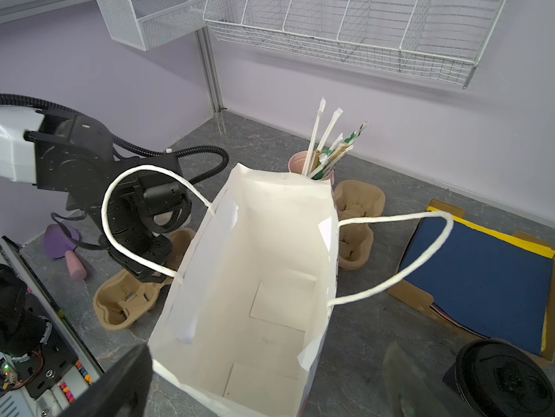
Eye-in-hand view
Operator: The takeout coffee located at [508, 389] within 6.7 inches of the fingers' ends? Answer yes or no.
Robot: No
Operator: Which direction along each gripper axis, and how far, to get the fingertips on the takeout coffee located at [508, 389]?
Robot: 10.0 inches right, 7.6 inches down, 4.0 inches forward
